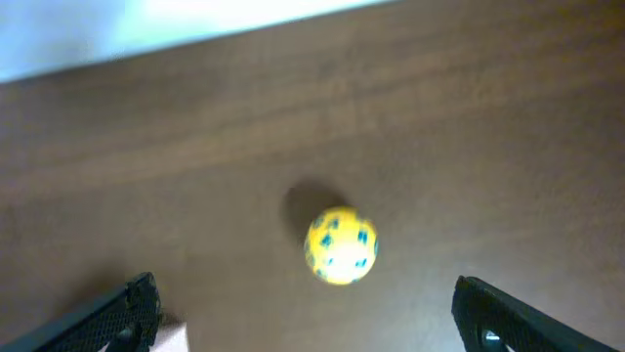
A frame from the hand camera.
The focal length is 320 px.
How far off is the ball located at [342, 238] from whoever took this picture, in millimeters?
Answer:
I'd estimate 267 mm.
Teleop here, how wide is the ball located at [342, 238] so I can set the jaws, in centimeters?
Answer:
Best guess: 6.3 cm.
